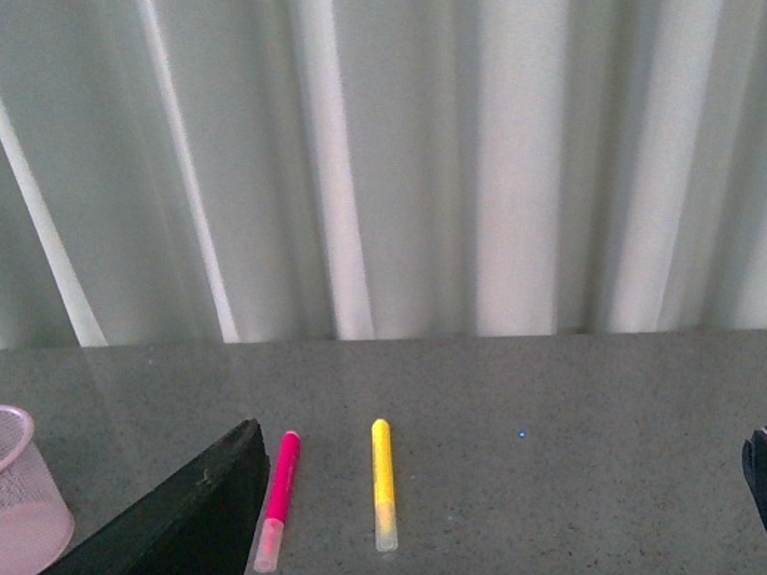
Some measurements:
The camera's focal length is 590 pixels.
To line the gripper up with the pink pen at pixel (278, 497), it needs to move 0.14 m left.
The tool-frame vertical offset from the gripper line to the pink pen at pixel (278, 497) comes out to 0.28 m down.
